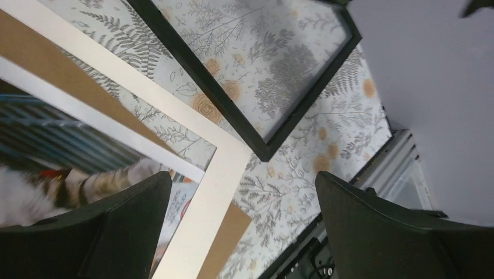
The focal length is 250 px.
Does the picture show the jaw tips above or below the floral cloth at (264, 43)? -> below
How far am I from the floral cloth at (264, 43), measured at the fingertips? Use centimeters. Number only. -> 28.2
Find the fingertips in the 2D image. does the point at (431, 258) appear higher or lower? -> lower
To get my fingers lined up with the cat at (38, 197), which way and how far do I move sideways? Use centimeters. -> left 18.6
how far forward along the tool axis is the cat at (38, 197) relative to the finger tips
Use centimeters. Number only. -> 2.3
